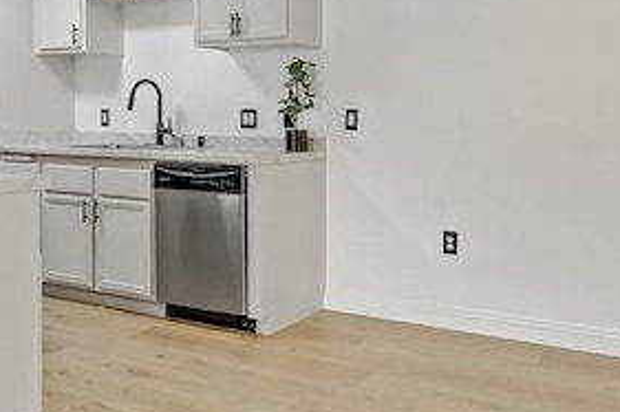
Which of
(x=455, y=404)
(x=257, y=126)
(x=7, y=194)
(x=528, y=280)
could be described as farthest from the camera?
(x=257, y=126)

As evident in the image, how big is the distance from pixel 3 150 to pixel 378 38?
238 cm

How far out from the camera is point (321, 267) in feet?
12.8

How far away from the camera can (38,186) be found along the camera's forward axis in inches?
89.4

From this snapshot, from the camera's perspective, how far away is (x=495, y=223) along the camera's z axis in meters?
3.33

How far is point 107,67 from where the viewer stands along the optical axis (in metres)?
4.78

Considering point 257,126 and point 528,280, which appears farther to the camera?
point 257,126

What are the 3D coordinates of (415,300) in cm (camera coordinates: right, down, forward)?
(58, 49, 362)

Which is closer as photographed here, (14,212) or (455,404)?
(14,212)

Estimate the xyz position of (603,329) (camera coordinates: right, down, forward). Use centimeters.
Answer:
(137, 57, 308)

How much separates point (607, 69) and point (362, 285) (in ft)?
5.71

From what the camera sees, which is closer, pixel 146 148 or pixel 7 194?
pixel 7 194

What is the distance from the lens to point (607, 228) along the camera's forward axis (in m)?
3.02

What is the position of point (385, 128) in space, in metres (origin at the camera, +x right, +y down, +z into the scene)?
(0.42, -0.43, 3.62)

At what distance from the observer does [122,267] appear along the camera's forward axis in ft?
12.8

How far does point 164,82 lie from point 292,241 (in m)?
1.58

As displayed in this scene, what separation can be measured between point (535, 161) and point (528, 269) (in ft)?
1.75

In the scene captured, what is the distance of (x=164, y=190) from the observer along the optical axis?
3.68m

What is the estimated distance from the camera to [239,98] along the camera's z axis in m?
4.19

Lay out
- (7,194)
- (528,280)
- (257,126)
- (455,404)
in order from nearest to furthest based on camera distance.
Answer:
(7,194)
(455,404)
(528,280)
(257,126)

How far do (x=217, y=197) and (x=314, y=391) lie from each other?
1.15m

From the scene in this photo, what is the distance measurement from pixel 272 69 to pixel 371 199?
102 centimetres

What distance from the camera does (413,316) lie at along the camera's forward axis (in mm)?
3616
